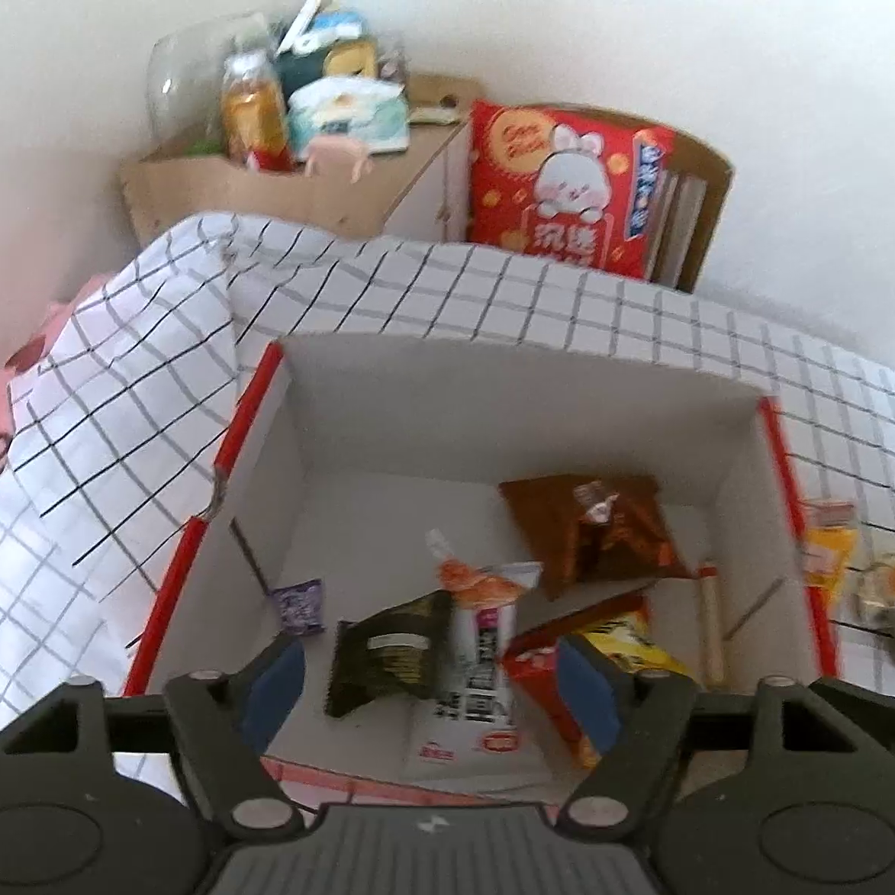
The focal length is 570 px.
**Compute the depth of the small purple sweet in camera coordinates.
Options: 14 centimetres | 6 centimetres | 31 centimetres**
31 centimetres

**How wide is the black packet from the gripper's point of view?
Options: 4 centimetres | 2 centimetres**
4 centimetres

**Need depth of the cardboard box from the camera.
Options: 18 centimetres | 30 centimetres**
30 centimetres

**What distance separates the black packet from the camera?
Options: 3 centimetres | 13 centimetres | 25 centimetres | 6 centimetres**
25 centimetres

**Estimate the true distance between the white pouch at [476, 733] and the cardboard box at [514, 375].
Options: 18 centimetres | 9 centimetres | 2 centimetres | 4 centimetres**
18 centimetres

